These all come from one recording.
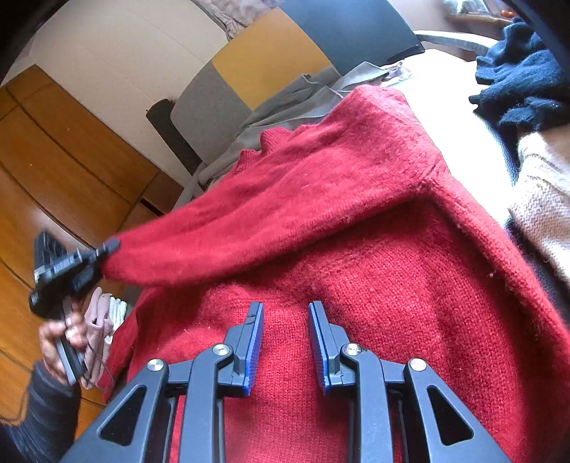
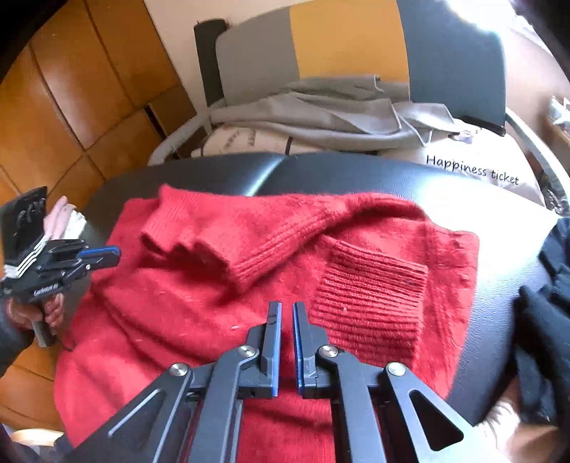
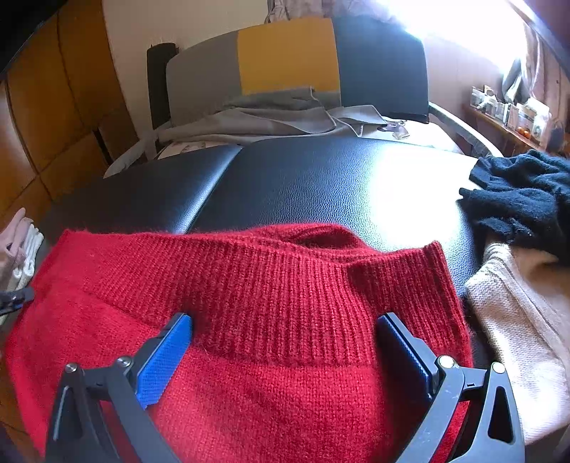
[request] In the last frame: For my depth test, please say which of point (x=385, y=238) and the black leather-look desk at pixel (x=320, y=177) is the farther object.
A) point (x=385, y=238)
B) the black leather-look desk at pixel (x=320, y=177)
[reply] B)
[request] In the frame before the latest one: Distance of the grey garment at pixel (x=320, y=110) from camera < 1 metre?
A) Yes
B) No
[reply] A)
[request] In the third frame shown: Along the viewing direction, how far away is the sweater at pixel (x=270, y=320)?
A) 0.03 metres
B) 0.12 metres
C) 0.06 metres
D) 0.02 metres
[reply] B)
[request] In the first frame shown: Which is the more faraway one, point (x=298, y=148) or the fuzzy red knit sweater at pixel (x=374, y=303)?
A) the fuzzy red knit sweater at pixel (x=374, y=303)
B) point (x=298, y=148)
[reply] B)
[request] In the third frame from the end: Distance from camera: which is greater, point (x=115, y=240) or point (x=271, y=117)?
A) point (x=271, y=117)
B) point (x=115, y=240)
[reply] A)
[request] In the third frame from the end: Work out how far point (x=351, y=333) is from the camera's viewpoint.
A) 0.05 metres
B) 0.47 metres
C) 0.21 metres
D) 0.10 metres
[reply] D)
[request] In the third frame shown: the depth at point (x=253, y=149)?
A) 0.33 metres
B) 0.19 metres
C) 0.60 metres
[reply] A)
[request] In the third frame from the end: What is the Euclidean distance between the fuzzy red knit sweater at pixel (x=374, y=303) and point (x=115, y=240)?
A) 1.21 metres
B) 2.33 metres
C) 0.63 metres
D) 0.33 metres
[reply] D)
